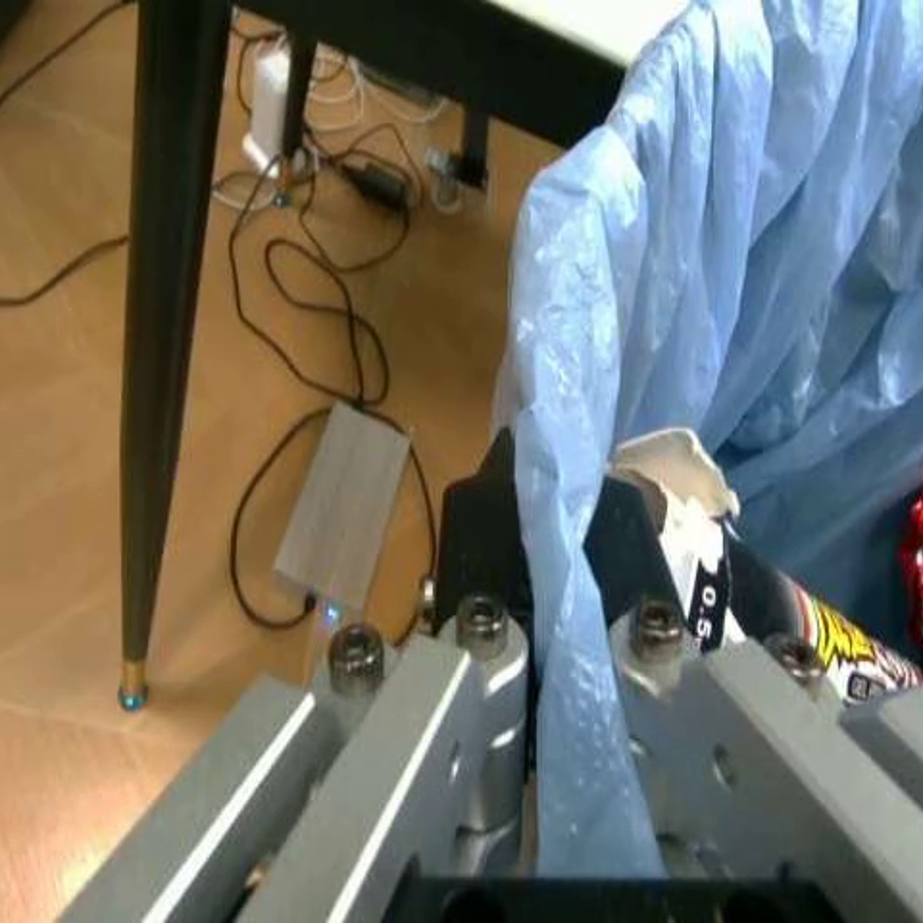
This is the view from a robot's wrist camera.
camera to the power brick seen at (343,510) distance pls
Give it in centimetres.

Estimated at 92.3 cm.

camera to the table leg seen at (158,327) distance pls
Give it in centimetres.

Estimated at 42.4 cm.

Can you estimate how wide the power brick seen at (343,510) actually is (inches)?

About 5.1 in across.

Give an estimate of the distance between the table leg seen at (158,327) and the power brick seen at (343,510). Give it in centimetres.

approx 51.3 cm

